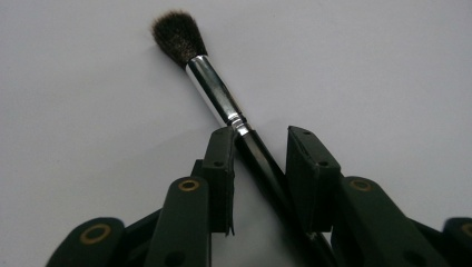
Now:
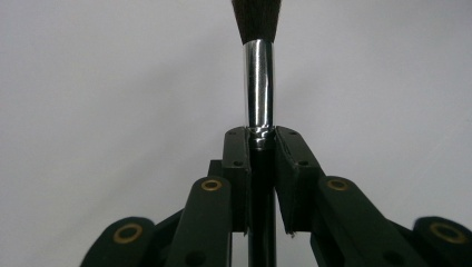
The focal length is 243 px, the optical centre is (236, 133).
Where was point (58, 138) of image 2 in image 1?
[46, 67]
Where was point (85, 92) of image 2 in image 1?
[98, 17]
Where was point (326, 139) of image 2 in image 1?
[428, 158]
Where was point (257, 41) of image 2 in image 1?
moved
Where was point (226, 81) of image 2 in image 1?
[292, 45]
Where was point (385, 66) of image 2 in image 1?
out of view
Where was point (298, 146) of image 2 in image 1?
on the gripper
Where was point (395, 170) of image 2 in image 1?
out of view
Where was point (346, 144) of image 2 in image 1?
[459, 172]
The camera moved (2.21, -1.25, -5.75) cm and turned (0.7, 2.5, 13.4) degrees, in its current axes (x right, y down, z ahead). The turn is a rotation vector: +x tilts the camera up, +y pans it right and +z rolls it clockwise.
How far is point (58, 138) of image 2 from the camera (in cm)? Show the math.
Same point in image 1: (46, 67)
Lens distortion: small
With the camera's turn undone = (46, 67) rotated by (-0.7, -2.5, -13.4) degrees = (18, 116)
Disparity in x = 18 − 58 = -40 px
Pixels from centre = 18 − 236 = -218 px
Depth = (focal length × move right − pixels from centre × move ahead) / disparity = (243 × 2.21 − (-218) × (-5.75)) / (-40) = (537.03 − 1253.5) / (-40) = -716.47 / (-40) = 17.9 cm
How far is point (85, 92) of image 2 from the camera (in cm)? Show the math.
Same point in image 1: (98, 17)
Lens distortion: small
With the camera's turn undone = (98, 17) rotated by (-0.7, -2.5, -13.4) degrees = (61, 54)
Disparity in y = 54 − 92 = -38 px
Pixels from centre = 54 − 133 = -79 px
Depth = (focal length × move down − pixels from centre × move ahead) / disparity = (243 × (-1.25) − (-79) × (-5.75)) / (-38) = (-303.75 − 454.25) / (-38) = -758 / (-38) = 19.9 cm
